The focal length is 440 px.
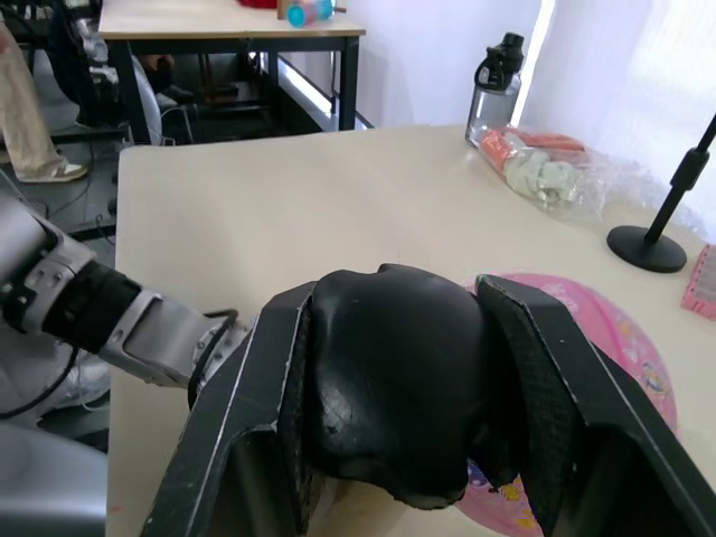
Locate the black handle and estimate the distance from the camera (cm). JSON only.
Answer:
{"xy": [391, 379], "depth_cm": 6.7}

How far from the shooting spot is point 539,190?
27.27 inches

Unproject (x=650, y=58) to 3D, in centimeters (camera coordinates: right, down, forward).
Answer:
(51.2, -35.8, 73.9)

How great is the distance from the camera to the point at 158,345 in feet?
1.023

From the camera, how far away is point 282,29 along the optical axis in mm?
1398

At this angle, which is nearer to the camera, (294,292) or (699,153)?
(294,292)

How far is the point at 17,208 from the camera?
0.962ft

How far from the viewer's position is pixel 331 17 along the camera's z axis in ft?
5.327

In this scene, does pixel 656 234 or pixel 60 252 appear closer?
pixel 60 252

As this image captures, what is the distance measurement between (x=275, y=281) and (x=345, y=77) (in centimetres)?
131.2

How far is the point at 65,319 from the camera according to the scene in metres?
0.296

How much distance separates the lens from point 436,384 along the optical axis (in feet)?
0.220

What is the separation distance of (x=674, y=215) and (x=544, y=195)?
22.5 centimetres

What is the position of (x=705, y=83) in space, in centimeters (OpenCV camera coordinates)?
(55.0, -28.5, 66.9)

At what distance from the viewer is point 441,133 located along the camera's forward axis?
3.030 feet

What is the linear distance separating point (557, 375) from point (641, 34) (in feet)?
3.061

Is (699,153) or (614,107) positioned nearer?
(699,153)
